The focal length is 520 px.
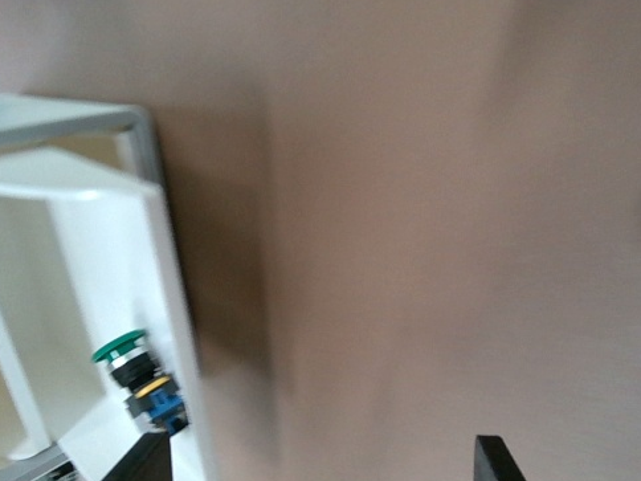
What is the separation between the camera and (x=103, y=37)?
0.467 meters

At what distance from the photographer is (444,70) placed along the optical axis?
0.231m

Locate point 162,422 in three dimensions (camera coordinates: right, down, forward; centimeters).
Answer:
(-11.7, 13.5, 38.0)

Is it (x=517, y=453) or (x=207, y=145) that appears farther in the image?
(x=207, y=145)

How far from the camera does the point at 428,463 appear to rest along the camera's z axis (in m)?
0.314

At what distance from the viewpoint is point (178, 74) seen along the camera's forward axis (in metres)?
0.395

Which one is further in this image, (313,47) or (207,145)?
(207,145)

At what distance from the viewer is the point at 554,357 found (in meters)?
0.229

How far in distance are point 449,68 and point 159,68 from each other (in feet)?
0.867

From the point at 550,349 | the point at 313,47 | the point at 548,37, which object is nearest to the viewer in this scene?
the point at 548,37

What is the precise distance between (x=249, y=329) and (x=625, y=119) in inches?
12.74

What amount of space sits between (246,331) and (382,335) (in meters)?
0.160

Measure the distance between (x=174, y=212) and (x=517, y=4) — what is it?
13.62 inches

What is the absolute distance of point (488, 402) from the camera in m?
0.265

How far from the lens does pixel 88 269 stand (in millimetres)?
473

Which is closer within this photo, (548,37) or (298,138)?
(548,37)

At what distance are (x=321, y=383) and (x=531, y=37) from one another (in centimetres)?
27.0

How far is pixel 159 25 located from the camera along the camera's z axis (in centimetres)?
39.6

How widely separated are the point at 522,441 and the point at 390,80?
196mm

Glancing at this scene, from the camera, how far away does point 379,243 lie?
11.48 inches

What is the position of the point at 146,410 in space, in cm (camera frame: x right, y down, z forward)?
(-12.8, 12.6, 38.1)

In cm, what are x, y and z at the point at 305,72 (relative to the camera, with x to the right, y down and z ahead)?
(-0.8, -9.5, 29.6)

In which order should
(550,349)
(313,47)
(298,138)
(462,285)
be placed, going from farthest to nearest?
(298,138) → (313,47) → (462,285) → (550,349)
